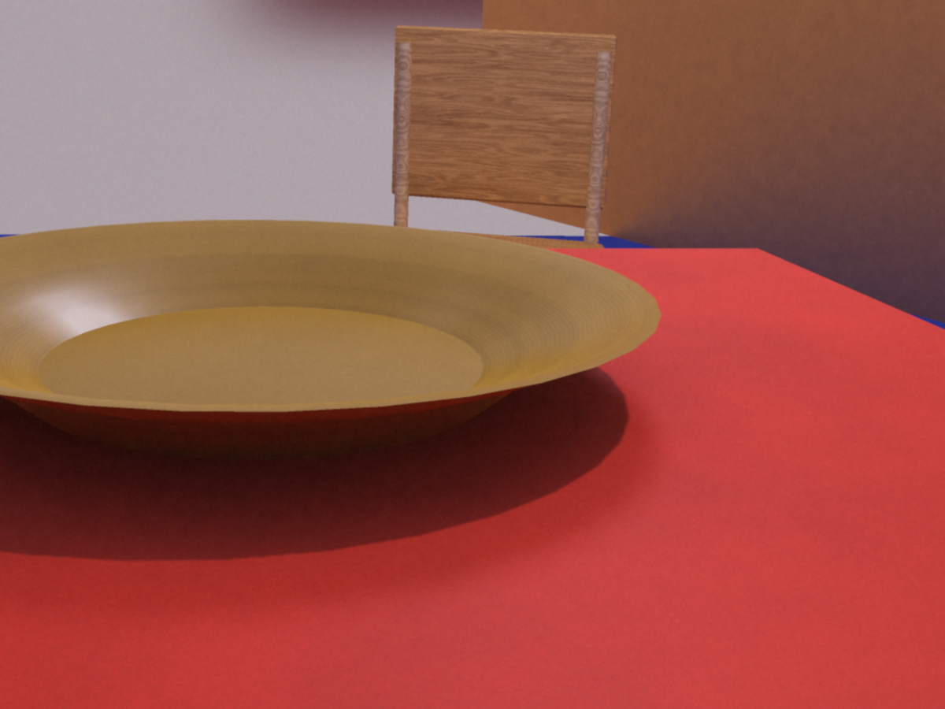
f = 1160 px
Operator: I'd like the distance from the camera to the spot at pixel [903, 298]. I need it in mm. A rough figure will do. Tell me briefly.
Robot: Approximately 3834 millimetres.
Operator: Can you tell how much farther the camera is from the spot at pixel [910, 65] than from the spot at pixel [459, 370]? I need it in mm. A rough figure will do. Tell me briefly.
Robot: by 3470 millimetres
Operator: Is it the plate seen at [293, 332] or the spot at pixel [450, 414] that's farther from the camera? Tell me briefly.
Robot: The farther one is the plate seen at [293, 332].
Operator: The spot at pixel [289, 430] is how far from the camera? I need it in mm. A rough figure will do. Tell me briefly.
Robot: Depth: 185 millimetres.
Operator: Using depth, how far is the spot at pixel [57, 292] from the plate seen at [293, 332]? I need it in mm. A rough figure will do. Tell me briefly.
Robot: About 54 millimetres.
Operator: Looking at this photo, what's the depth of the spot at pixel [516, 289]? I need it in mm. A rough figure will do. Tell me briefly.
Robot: 273 millimetres, roughly.
